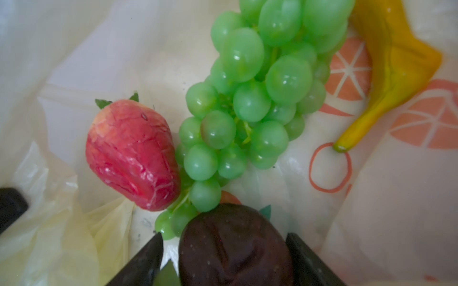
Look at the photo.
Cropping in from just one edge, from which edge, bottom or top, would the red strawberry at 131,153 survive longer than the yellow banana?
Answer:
top
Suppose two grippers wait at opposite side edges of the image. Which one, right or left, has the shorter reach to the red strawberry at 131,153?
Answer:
left
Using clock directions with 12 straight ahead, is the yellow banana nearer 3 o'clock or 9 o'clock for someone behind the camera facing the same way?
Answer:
3 o'clock
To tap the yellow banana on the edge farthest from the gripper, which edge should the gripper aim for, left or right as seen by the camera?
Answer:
right
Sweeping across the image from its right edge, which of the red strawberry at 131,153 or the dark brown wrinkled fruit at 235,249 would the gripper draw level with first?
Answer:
the dark brown wrinkled fruit
